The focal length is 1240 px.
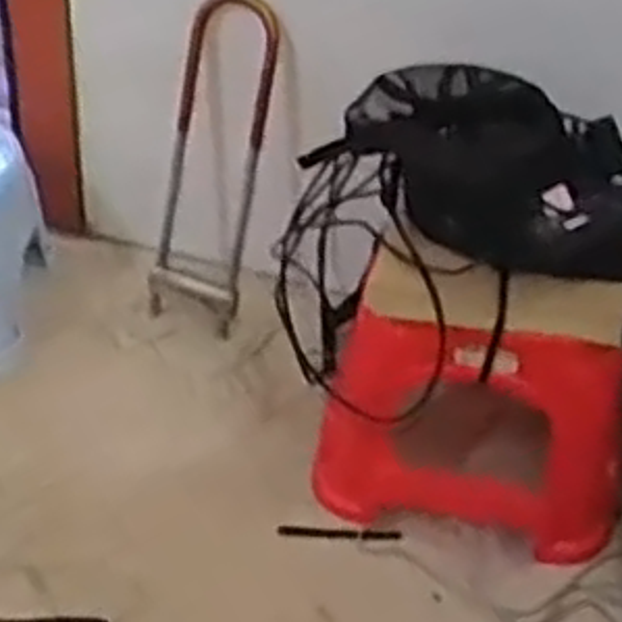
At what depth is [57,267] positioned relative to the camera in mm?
1562

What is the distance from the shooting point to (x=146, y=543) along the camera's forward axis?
4.128 feet

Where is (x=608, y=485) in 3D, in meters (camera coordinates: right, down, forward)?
(0.307, 0.180, 1.272)

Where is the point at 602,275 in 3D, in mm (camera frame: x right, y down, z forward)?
(287, -35, 1207)

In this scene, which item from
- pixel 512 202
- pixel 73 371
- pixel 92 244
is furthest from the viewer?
pixel 92 244

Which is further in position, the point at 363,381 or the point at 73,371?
the point at 73,371

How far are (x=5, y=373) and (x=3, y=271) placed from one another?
0.118m

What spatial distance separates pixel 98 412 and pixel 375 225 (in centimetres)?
38.3

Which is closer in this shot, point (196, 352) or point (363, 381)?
point (363, 381)

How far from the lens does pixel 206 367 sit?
1.447 metres

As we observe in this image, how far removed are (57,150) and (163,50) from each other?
0.642 ft

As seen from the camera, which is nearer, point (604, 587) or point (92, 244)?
point (604, 587)

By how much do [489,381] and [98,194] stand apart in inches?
25.53

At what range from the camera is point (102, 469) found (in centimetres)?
132.1

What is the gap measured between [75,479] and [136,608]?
0.171 m

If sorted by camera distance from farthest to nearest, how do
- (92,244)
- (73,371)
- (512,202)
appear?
(92,244)
(73,371)
(512,202)

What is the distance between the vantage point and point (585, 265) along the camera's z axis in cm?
120.6

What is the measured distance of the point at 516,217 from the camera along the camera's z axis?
119.9 cm

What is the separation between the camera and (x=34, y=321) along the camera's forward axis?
1491 millimetres

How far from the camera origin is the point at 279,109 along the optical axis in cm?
148.0

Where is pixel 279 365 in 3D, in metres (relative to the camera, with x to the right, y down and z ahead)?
(-0.035, 0.062, 1.437)

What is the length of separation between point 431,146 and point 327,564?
0.434 meters

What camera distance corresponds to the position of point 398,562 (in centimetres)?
128.9
